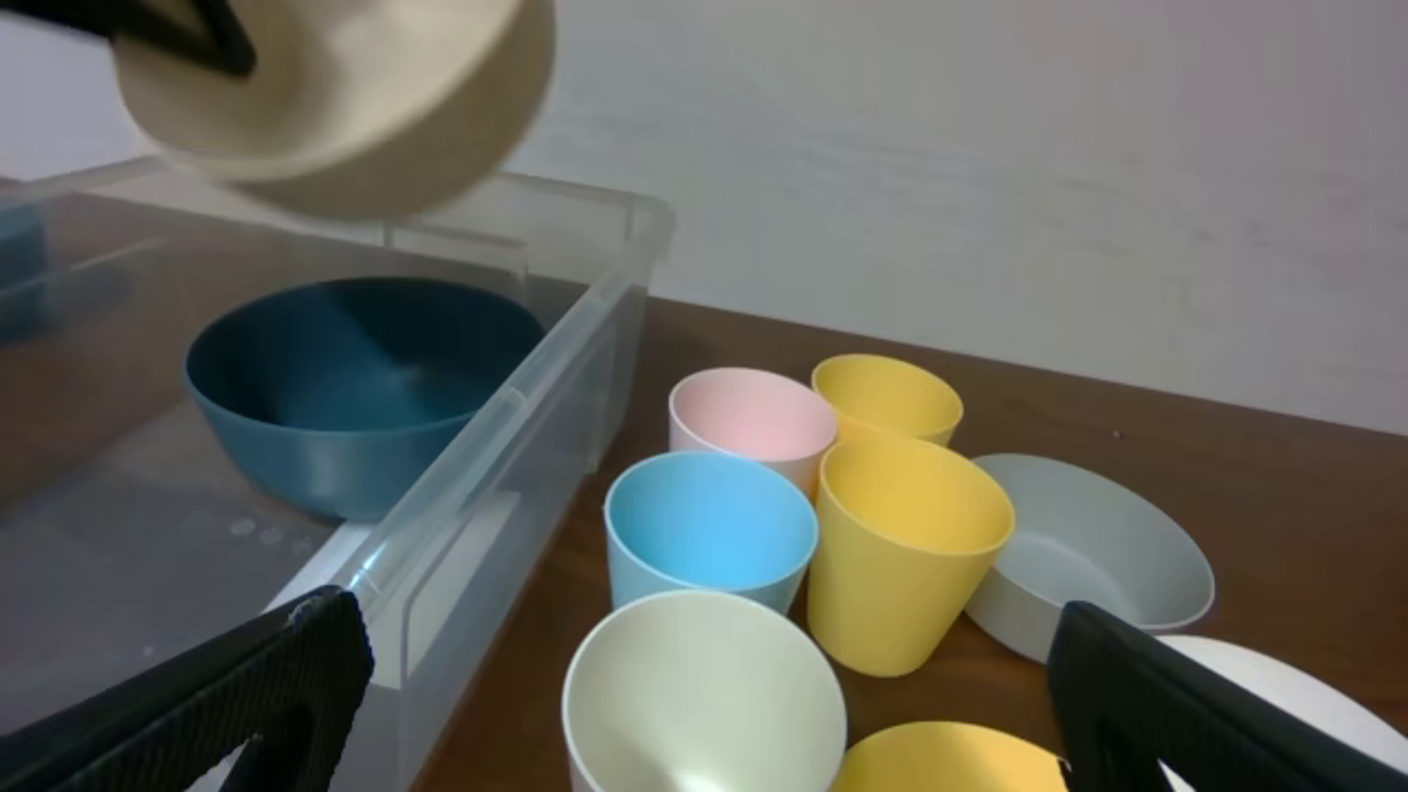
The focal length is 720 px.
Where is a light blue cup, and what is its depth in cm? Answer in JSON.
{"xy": [711, 518], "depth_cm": 29.6}
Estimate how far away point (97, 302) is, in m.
0.342
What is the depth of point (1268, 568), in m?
0.402
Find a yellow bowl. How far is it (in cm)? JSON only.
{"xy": [916, 757], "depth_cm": 22.9}
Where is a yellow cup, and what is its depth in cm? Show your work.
Pixel: (916, 513)
Edges: (897, 673), (923, 444)
Apparent size = √((923 - 897)² + (673 - 444)²) = 230 px
Physical size ≈ 9.8 cm
Distance from the camera = focal length × physical size / apparent size = 720 × 9.8 / 230 = 30.7 cm
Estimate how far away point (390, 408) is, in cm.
39.1
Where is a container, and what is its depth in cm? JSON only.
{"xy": [155, 551], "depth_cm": 31.1}
